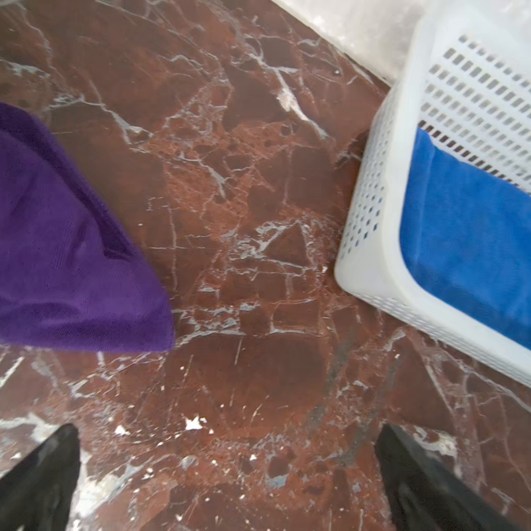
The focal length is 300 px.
Could you check whether the white basket seen at column 503, row 107 is right or left of the gripper in this image?
Options: left | right
=> right
Does pushing the gripper 0.64 m ahead make its fingertips undershoot the white basket seen at column 503, row 107?
Options: No | Yes
=> No
Would the fingertips stop short of being level with the blue towel seen at column 497, row 257 if the gripper moved 0.12 m the way it points?
Options: No | Yes
=> Yes
What lateral direction should the gripper take to approach the blue towel seen at column 497, row 257?
Options: right | left
=> right
Quick one: in the image, is the blue towel seen at column 497, row 257 down or up from the white basket seen at column 503, row 107?
Options: up | down
=> down
